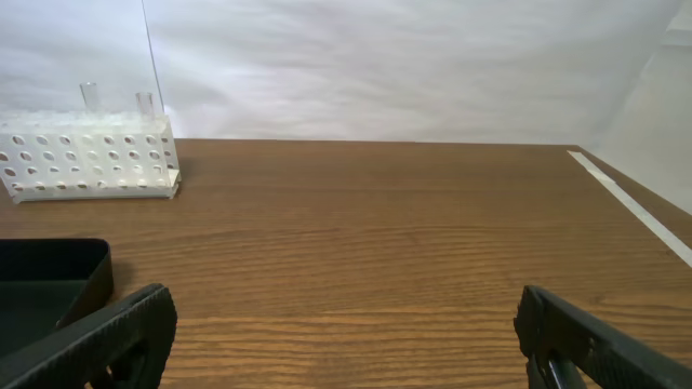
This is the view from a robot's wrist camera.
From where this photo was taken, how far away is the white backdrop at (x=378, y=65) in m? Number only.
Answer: 0.573
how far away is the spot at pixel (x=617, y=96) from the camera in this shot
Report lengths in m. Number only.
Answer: 0.654
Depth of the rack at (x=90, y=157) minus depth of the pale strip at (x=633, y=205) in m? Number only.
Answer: -0.113
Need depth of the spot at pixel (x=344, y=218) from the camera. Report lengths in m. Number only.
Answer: 0.435
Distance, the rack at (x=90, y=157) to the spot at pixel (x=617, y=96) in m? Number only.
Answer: 0.853
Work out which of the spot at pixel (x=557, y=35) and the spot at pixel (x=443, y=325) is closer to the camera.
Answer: spot at pixel (x=443, y=325)
